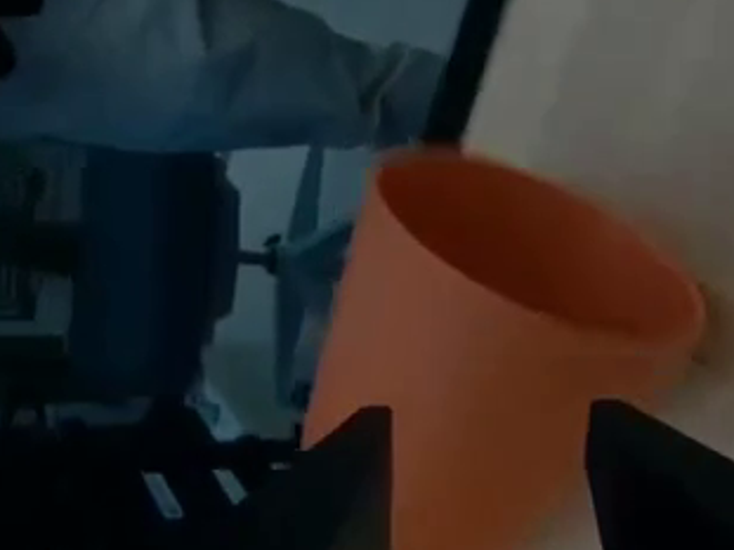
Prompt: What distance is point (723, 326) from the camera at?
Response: 18.6 cm.

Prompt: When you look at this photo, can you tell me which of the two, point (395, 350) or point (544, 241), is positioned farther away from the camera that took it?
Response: Point (544, 241).

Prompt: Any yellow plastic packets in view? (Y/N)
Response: N.

